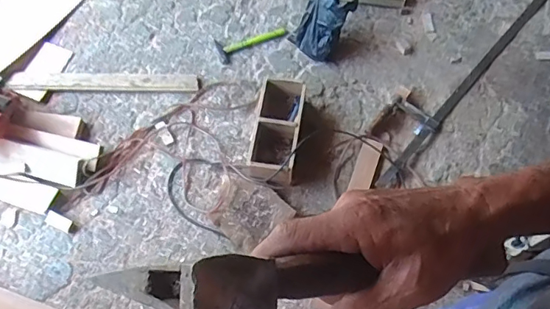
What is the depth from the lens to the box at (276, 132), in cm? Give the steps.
Opposite edges: (284, 80), (267, 180)
Physical size across the line of sight ≈ 29.8 cm
Size in pixels = √((284 - 267)² + (180 - 80)²) = 101 px
Focal length ≈ 490 px
Depth = focal length × physical size / size in pixels = 490 × 29.8 / 101 = 144.6 cm
